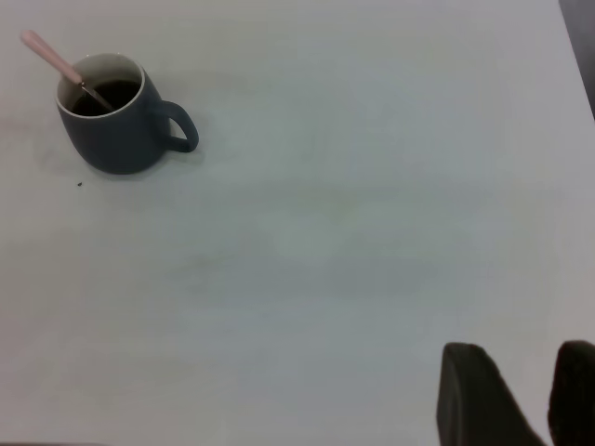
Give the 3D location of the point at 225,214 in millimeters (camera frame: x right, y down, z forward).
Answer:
(-64, -13, 543)

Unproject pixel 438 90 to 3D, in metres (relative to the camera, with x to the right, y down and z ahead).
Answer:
(0.158, -0.149, 0.617)

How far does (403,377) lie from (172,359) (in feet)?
0.63

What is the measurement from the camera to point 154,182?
561 millimetres

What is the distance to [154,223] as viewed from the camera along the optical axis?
1.767 ft

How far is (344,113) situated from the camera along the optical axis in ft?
1.97

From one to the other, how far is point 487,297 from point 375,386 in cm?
13.0

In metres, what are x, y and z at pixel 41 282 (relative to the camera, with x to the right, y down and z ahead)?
(-0.224, 0.049, 0.510)

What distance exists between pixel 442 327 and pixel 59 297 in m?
0.34

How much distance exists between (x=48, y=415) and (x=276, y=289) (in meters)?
0.21

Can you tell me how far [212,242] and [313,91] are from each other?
0.21m

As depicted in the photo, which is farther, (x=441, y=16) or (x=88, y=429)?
(x=441, y=16)

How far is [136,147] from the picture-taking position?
0.54 metres

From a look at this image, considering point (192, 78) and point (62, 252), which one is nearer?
point (62, 252)

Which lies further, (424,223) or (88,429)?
(424,223)

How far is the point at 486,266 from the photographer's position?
0.51m

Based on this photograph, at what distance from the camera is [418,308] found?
49.5 cm

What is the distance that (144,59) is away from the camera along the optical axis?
25.27 inches

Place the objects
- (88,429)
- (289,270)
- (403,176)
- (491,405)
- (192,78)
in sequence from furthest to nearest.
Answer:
(192,78)
(403,176)
(289,270)
(88,429)
(491,405)

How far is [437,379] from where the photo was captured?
1.526ft

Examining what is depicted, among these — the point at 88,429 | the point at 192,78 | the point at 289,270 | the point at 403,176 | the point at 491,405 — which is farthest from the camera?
the point at 192,78

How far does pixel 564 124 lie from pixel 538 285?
19.2cm

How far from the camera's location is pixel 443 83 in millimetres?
621
